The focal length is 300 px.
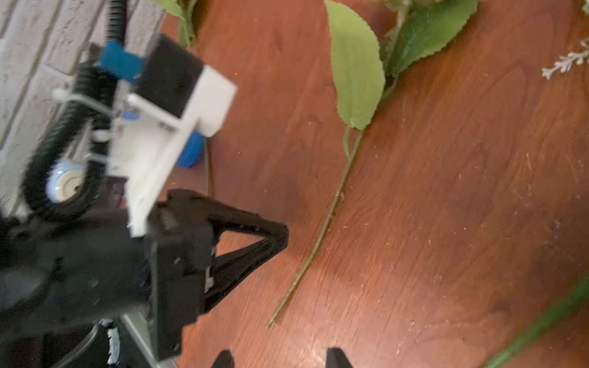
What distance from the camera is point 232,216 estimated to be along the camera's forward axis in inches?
7.28

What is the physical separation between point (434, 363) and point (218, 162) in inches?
10.40

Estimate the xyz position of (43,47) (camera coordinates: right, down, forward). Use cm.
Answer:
(-38.7, -19.6, 44.6)

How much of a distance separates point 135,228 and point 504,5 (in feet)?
0.92

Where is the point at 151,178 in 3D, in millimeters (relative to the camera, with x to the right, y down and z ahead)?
(-73, -2, 147)

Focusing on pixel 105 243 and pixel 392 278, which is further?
pixel 392 278

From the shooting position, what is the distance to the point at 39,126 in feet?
1.55

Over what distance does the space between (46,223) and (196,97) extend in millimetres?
94

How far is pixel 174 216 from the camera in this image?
152mm

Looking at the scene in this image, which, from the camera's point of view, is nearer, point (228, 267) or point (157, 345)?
point (157, 345)

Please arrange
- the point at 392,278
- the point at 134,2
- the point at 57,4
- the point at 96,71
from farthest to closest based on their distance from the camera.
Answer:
the point at 134,2
the point at 57,4
the point at 392,278
the point at 96,71

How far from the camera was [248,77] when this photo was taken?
1.143ft

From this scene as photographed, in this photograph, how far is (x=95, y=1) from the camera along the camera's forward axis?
0.48 m

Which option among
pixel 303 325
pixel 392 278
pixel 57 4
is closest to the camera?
pixel 392 278

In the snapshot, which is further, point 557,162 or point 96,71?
point 557,162

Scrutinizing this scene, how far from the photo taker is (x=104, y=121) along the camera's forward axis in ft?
0.47

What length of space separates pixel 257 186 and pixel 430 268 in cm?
16.9

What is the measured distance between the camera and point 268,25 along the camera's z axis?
353mm

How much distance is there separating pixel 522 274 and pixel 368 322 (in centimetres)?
9.8

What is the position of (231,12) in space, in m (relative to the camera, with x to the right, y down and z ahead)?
(-0.085, -0.212, 0.398)

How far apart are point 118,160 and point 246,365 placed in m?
0.20

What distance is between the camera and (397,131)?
24.1 cm

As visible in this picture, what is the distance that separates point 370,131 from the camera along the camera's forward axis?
0.830 feet
